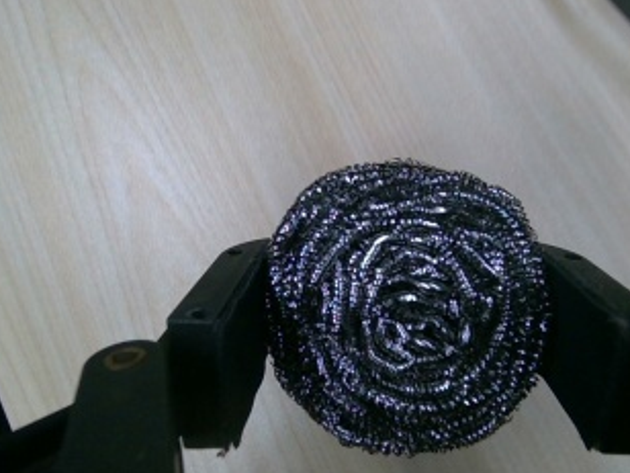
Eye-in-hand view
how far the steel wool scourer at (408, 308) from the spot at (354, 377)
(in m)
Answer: 0.014 meters
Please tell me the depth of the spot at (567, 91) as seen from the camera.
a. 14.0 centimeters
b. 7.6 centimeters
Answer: a
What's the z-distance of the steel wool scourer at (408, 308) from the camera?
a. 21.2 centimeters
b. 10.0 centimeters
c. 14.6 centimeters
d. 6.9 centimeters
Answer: d
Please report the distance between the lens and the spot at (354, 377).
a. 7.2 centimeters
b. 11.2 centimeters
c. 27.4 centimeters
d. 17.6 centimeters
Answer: a
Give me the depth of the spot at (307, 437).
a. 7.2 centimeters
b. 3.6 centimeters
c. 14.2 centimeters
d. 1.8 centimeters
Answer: c
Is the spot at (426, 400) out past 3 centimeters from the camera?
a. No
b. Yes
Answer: b
